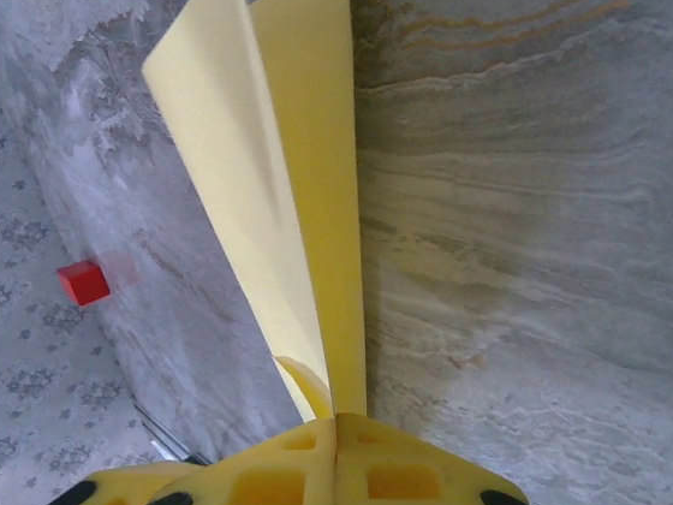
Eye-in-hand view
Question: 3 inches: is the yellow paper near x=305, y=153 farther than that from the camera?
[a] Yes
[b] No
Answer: [a] Yes

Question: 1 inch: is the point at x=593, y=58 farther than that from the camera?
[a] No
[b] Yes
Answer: [b] Yes

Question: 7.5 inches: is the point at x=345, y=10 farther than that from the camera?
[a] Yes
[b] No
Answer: [b] No

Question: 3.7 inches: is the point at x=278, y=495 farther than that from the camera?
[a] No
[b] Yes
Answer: [a] No

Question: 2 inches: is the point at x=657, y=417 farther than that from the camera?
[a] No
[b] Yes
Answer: [b] Yes

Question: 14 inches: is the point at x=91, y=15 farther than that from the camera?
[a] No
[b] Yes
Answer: [a] No

